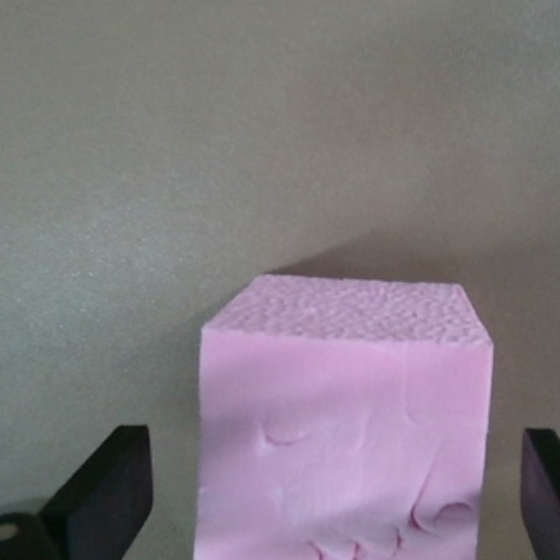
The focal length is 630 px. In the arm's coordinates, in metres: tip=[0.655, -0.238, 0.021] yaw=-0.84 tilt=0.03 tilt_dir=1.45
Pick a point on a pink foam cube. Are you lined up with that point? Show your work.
Pink foam cube: at (343, 455)
Where the gripper would land: (335, 463)
Error right in the image ≈ 0.005 m
Error up in the image ≈ 0.017 m
Image right, in the arm's axes = (cos(yaw), sin(yaw)) = (cos(-0.84), sin(-0.84)) = (0.667, -0.745)
Image up, in the arm's axes = (-sin(yaw), cos(yaw)) = (0.745, 0.667)
Move = error right × image right + error up × image up = 0.005 × (0.667, -0.745) + 0.017 × (0.745, 0.667) = (0.016, 0.008) m
Goal = tip + move = (0.655, -0.238) + (0.016, 0.008) = (0.671, -0.230) m
Distance to move = √(0.016² + 0.008²) = 0.018 m
Lined up (within 0.02 m)? 0.018 < 0.02, so yes
